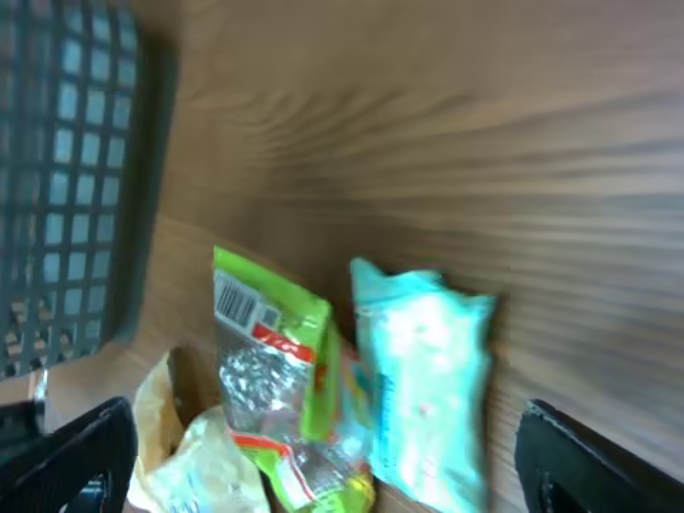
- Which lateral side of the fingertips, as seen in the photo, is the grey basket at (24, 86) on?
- Left.
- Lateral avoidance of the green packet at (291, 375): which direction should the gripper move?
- Right.
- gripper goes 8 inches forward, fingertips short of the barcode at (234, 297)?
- No.
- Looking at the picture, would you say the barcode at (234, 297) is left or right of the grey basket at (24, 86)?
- Right.
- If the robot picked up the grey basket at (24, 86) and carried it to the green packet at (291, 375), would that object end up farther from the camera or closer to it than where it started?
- Closer.
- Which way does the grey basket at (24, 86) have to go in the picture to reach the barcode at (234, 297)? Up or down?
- Down.
